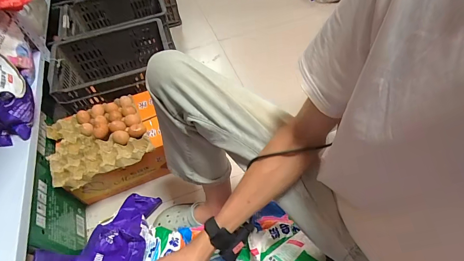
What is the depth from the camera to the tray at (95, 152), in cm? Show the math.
Edges: (49, 168), (145, 126)
Real span across the view ≈ 33.8 cm
Apparent span = √((145 - 49)² + (168 - 126)²) = 105 px
Focal length ≈ 270 px
Distance from the camera = focal length · real span / apparent span = 270 · 33.8 / 105 = 86.9 cm
